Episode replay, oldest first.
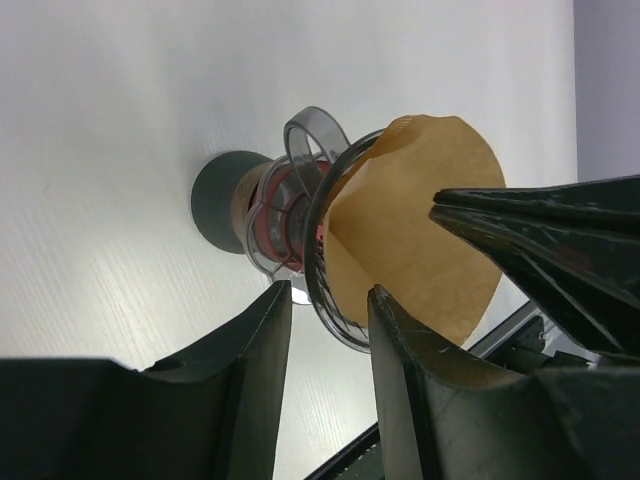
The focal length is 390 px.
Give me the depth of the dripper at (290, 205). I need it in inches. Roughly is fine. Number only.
8
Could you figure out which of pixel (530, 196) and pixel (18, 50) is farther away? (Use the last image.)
pixel (18, 50)
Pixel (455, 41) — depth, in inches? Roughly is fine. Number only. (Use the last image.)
18
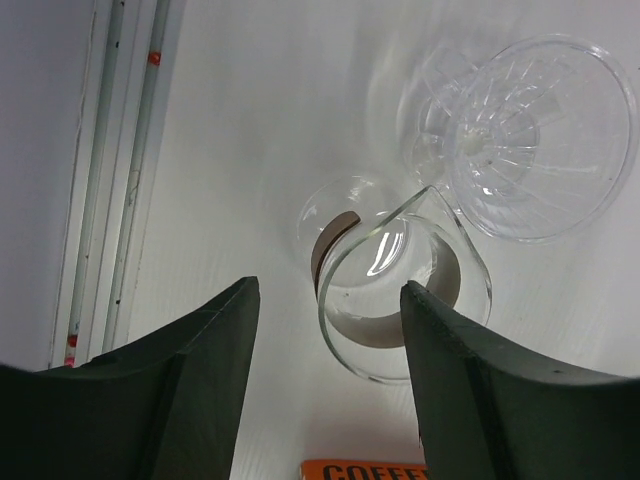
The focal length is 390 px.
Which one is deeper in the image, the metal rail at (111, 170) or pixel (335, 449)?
pixel (335, 449)
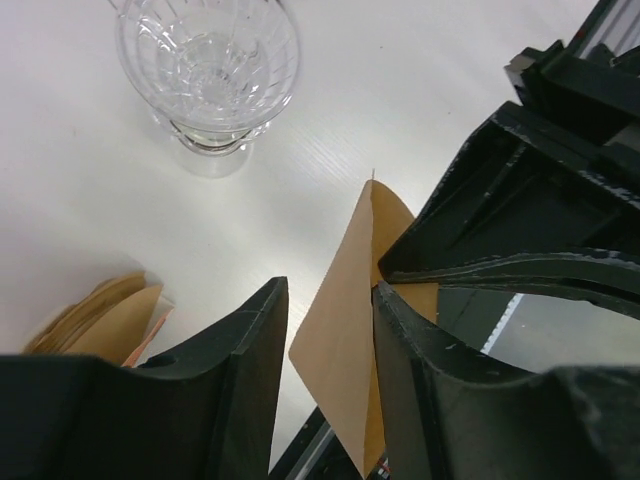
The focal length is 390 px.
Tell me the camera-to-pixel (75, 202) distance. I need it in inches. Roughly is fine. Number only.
15
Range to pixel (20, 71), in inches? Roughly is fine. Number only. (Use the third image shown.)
15
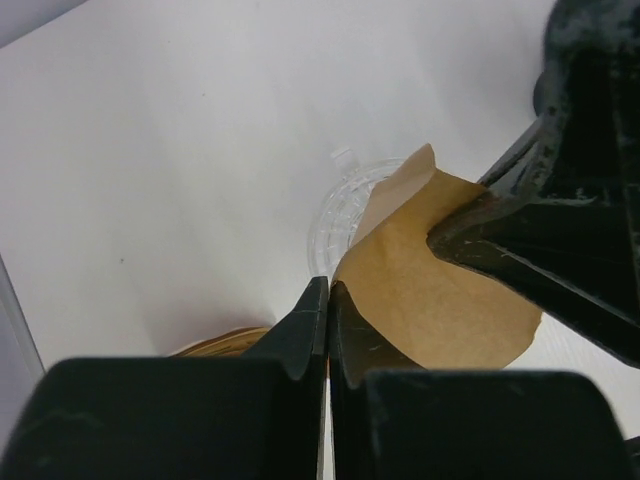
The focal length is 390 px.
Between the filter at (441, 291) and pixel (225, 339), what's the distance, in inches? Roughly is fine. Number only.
11
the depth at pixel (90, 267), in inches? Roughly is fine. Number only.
19
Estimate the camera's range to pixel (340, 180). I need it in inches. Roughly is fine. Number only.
17
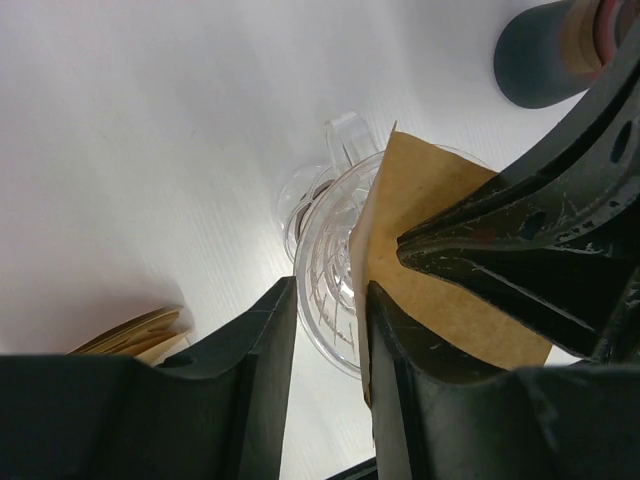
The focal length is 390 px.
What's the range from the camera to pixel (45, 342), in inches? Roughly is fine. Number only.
13
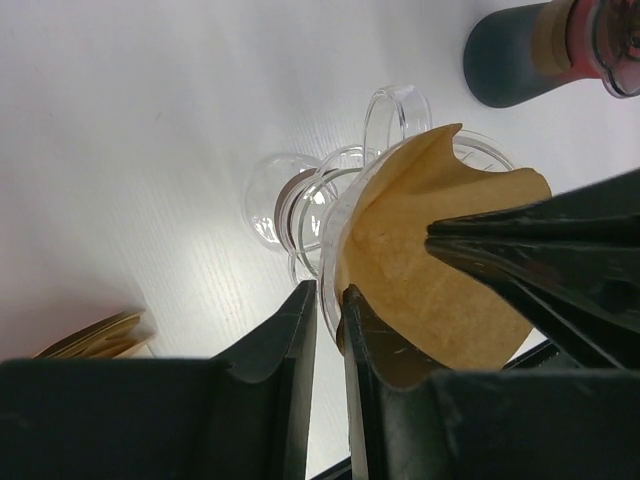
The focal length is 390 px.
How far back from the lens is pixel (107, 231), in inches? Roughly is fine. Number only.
12
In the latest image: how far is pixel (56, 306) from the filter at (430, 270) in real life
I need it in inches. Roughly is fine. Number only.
11
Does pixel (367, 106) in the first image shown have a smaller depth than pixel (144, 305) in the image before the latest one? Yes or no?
No.
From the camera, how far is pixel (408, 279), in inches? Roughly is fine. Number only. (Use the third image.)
7
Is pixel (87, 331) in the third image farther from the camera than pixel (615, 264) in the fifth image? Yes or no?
Yes.
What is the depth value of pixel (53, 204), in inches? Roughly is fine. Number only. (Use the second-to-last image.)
12
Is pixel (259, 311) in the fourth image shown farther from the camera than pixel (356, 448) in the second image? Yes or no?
Yes.
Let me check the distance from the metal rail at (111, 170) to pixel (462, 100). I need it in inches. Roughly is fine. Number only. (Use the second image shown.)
10
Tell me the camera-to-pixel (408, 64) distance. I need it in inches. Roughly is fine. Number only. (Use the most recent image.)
14
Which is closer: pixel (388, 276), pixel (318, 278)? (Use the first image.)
pixel (318, 278)
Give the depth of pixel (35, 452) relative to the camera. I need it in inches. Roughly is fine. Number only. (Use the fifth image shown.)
1
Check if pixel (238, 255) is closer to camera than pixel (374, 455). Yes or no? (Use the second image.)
Yes.
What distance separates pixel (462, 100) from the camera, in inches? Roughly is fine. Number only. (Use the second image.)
11
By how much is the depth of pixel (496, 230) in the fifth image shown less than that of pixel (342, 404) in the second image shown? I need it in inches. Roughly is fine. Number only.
8
